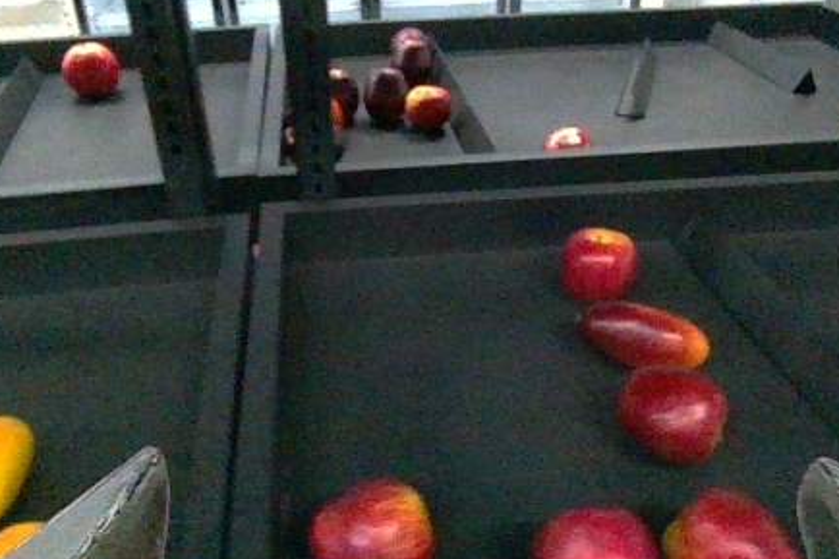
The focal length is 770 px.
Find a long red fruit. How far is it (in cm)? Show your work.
Position in the image: (644, 337)
Edge pixels: (584, 335), (704, 335)
Size in the image = 704 - 584 = 120 px
Physical size ≈ 11.6 cm
Depth = focal length · physical size / size in the image = 770 · 11.6 / 120 = 74.4 cm
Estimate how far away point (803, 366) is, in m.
0.741
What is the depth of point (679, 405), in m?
0.641
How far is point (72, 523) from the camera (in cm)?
8.2
